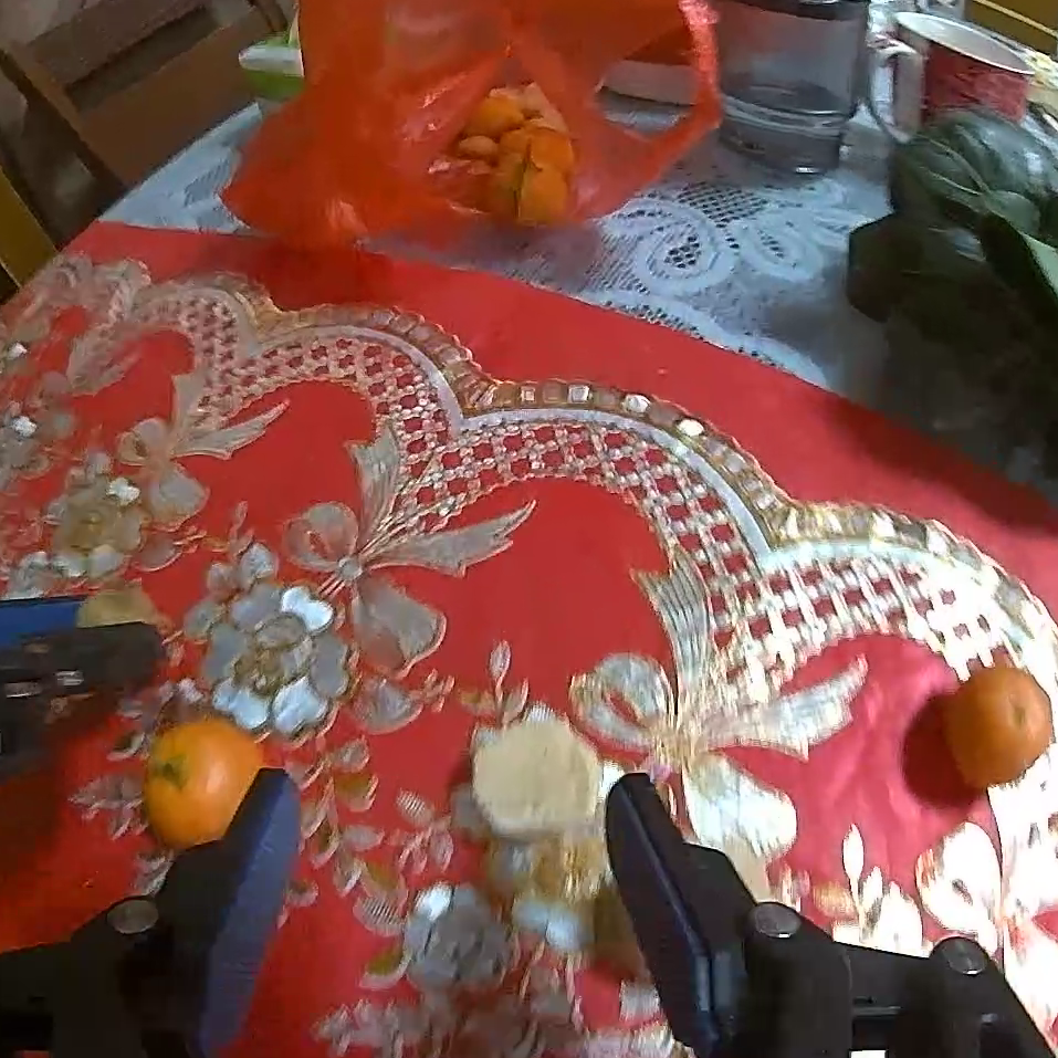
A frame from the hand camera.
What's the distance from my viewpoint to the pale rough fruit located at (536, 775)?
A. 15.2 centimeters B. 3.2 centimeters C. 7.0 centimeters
A

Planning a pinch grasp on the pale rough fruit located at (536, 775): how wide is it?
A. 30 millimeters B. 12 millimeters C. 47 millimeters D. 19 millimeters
A

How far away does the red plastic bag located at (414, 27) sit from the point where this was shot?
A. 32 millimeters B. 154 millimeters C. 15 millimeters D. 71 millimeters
B

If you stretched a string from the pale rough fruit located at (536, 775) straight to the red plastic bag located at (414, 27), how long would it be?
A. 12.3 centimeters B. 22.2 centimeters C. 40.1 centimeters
B

